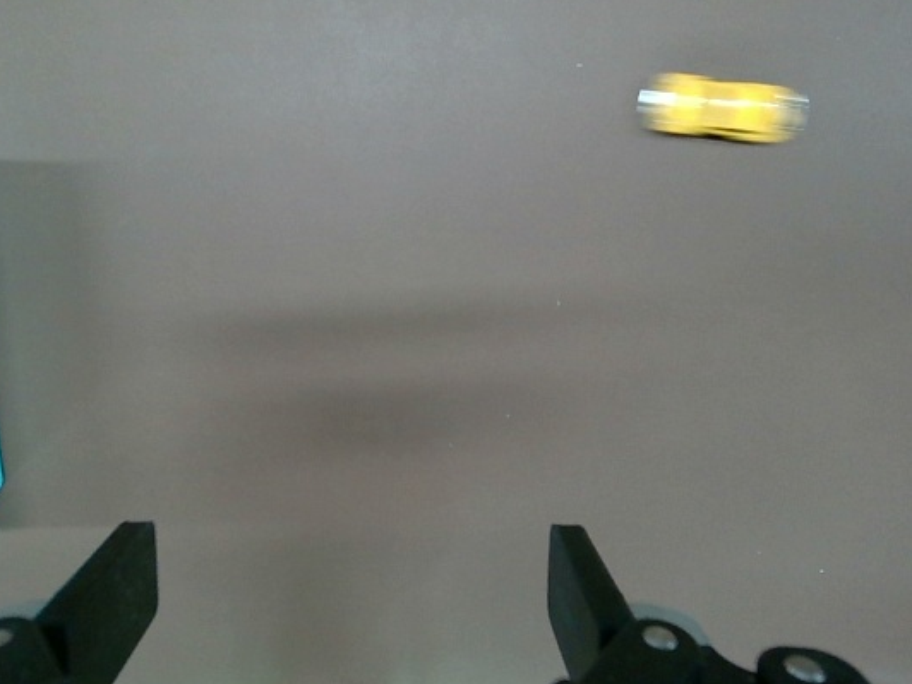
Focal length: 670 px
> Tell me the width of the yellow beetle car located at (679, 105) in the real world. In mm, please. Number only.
42
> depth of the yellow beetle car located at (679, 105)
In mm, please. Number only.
537
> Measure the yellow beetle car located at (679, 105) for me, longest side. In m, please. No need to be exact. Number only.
0.14
